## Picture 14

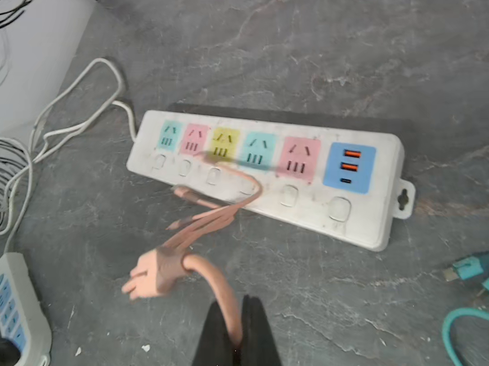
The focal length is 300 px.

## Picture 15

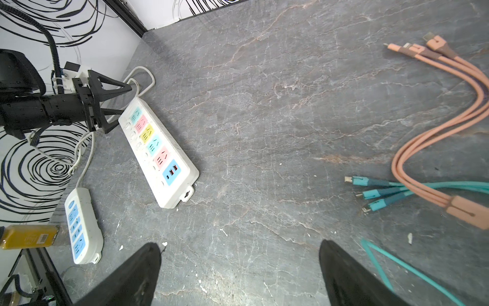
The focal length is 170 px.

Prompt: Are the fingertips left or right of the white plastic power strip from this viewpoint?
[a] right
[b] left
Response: [a] right

